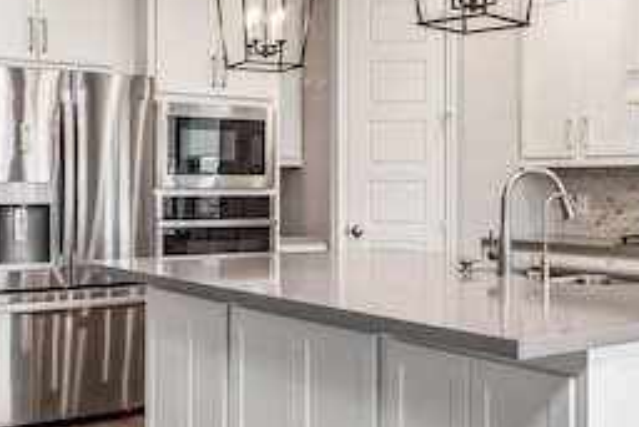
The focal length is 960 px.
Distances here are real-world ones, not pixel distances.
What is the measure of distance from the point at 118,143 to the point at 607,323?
351cm

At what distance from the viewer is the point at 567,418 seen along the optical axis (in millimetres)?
2056

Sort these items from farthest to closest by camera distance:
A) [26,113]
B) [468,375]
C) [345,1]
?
[345,1] → [26,113] → [468,375]

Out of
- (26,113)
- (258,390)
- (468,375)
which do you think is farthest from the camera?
(26,113)

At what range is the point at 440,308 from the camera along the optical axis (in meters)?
2.26

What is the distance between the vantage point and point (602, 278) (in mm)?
3100

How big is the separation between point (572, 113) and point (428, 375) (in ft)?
11.0

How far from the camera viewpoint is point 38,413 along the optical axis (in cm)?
481

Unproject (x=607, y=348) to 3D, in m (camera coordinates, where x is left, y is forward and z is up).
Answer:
(-0.63, 2.06, -0.29)

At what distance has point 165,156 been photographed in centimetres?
525

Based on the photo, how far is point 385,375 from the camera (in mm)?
2593

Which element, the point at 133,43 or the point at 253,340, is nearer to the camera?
the point at 253,340

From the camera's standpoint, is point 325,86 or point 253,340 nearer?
point 253,340

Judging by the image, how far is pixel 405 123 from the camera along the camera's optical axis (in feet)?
18.9

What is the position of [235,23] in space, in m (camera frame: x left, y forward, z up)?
(0.47, 5.57, 1.09)

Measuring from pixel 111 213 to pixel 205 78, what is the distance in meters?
0.98

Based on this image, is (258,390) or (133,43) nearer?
(258,390)

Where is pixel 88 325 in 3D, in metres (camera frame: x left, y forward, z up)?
(1.16, 4.95, -0.57)

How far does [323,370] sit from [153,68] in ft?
9.56

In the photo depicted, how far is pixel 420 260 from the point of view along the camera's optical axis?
3626 mm

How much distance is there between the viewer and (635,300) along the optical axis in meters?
2.41

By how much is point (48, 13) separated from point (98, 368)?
72.7 inches

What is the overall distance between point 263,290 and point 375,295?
14.0 inches
